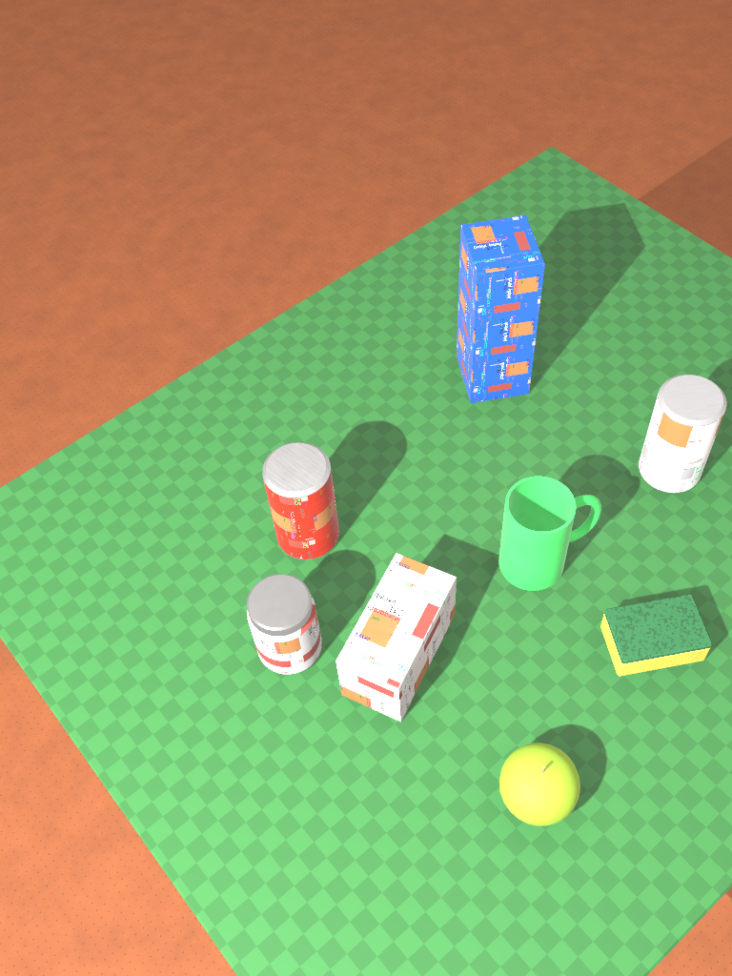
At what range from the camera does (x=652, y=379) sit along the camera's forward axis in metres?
1.175

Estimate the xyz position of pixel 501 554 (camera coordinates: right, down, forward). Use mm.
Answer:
(136, 66, 1017)

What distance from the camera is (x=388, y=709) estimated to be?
94.2 cm

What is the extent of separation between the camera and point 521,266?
1.008 meters

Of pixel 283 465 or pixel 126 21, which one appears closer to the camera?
pixel 283 465

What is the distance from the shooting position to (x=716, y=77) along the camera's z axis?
3062mm

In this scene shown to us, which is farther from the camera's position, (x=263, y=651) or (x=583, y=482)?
(x=583, y=482)

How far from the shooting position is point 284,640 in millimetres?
923

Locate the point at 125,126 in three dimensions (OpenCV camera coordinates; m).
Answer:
(-0.726, -1.091, 3.071)

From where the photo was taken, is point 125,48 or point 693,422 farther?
point 125,48

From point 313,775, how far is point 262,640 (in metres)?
0.131

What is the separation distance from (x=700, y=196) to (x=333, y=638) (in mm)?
2198

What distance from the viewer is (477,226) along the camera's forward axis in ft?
3.426

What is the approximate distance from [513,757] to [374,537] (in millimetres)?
291

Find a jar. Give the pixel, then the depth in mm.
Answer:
[284, 623], 912 mm

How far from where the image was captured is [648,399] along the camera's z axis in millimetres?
1158

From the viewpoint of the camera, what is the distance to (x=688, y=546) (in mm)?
1045

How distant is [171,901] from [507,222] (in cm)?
132.6
